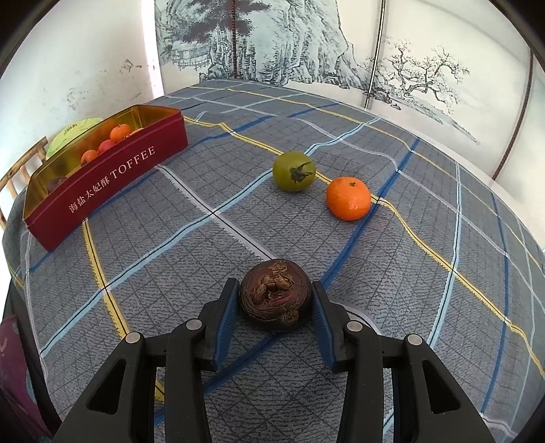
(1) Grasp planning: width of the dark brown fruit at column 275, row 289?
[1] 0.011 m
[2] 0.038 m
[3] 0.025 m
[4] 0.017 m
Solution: 2
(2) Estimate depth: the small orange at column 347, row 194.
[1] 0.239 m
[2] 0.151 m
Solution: 2
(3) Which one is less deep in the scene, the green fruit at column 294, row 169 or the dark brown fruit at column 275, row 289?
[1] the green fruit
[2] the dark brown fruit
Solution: 2
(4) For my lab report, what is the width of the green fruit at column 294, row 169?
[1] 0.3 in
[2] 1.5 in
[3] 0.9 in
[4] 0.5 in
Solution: 2
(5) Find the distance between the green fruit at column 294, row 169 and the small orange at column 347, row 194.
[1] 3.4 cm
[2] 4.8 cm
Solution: 2
